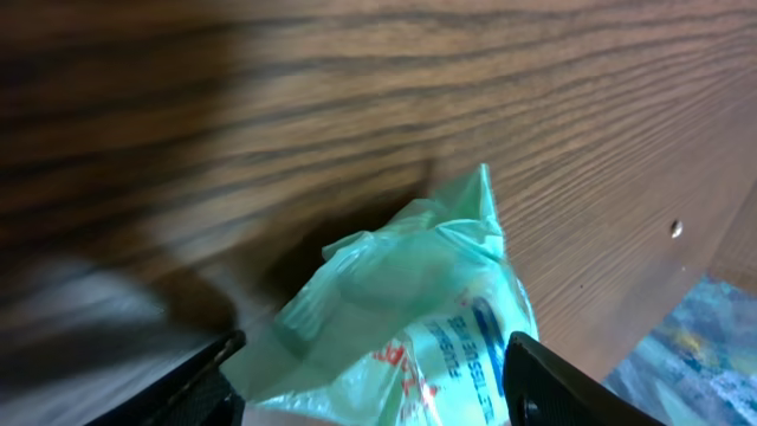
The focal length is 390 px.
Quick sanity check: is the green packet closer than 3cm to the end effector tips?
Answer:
yes
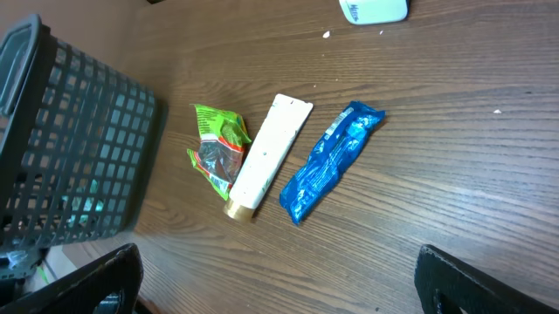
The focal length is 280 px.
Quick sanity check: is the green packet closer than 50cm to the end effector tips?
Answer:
yes
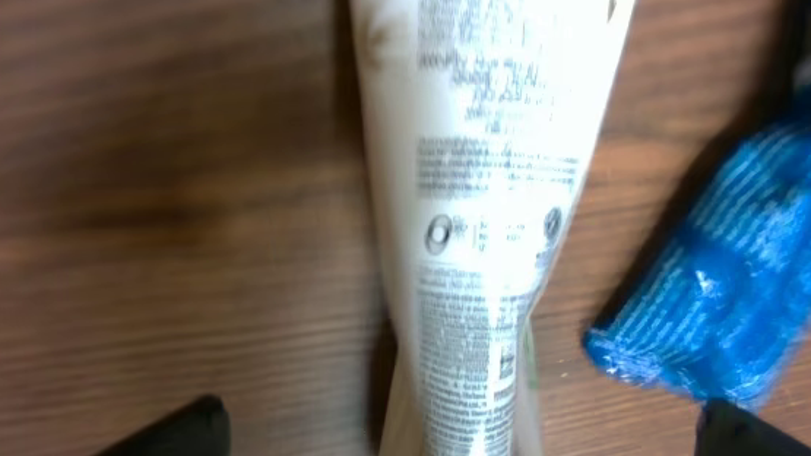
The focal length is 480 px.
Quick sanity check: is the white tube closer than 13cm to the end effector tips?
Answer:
yes
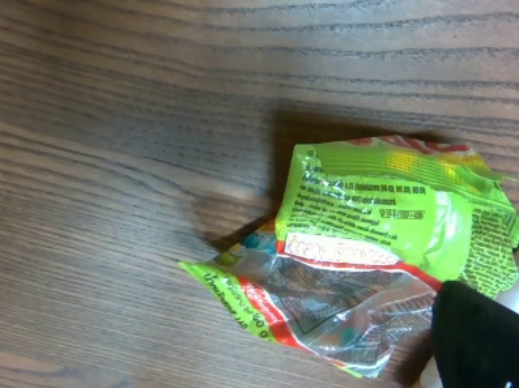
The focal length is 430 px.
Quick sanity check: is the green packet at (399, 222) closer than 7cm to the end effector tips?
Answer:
no
